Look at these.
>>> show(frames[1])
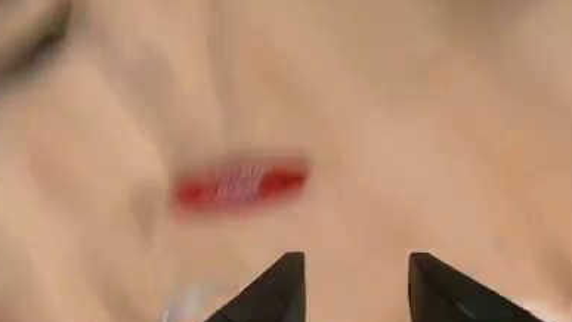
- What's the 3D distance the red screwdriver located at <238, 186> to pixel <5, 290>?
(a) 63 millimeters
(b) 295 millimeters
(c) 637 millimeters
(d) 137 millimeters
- d
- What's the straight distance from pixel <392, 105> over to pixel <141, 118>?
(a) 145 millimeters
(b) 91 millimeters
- a
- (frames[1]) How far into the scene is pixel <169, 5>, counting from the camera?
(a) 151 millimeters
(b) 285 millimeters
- b
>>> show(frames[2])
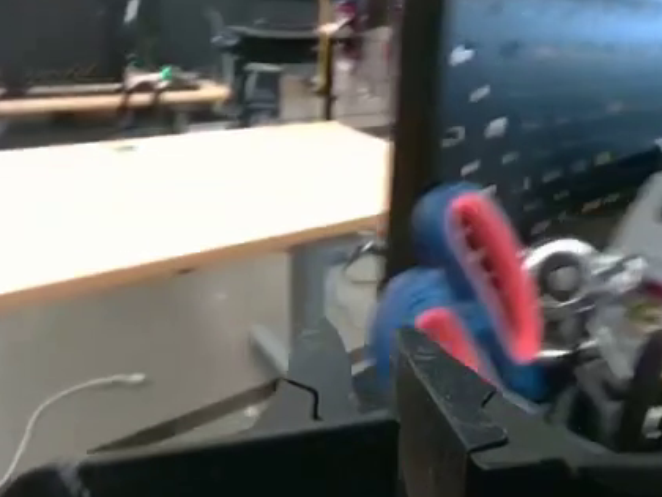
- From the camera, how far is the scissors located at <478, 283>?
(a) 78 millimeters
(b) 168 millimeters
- b
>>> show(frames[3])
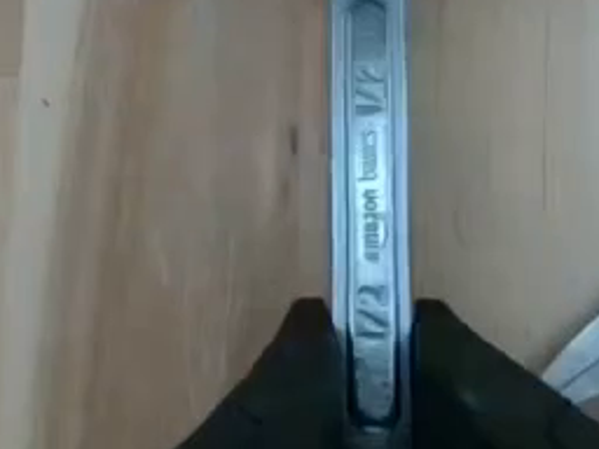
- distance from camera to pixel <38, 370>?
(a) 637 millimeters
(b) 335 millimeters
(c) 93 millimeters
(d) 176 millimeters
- c
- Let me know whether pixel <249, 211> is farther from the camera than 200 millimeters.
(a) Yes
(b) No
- b
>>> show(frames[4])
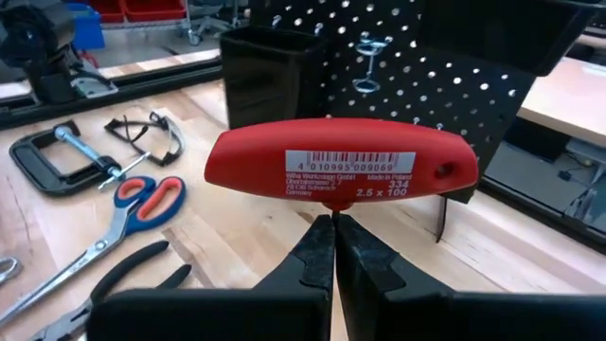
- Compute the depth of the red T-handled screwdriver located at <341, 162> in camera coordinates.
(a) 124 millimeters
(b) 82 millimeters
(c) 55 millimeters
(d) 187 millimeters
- b
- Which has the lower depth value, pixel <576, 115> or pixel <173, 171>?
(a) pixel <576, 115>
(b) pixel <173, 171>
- b
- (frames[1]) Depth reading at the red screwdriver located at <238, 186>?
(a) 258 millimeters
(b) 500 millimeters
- a
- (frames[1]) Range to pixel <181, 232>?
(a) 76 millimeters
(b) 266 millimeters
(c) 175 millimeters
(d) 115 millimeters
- b
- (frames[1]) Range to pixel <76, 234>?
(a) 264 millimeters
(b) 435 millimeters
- a
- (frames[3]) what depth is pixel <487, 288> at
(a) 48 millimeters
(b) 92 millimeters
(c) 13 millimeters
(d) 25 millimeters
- b
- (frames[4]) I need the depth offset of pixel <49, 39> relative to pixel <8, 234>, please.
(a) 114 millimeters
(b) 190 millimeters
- a
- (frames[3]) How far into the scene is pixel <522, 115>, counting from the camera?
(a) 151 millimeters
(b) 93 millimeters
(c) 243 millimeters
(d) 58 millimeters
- b
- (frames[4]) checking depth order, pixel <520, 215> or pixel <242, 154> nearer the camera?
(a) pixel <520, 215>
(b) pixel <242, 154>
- b
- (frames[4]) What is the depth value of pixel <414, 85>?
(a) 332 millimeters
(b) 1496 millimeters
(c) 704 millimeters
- a
